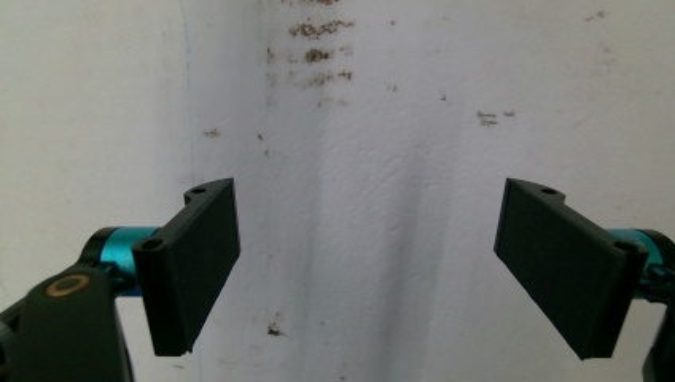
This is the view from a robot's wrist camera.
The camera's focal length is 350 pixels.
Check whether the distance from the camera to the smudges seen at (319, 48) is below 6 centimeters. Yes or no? no
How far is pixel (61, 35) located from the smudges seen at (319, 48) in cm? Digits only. 12.5
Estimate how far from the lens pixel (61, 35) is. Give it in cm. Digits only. 16.4
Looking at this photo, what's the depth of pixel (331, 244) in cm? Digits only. 16.7
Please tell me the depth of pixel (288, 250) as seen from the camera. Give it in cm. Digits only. 16.9
